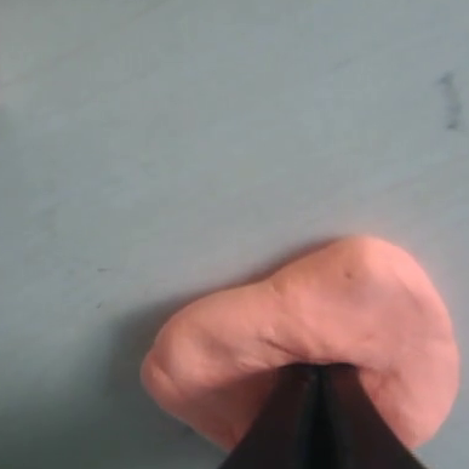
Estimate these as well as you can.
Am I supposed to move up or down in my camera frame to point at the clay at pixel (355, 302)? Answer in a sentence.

As shown by the wrist cam, the gripper reaches the clay in aim by moving up.

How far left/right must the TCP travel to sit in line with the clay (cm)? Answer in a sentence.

The arm's lateral step to align the jaws with the clay is 0.7cm right.

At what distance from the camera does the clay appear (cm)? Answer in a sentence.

The clay has a depth from the camera of 11.2cm.

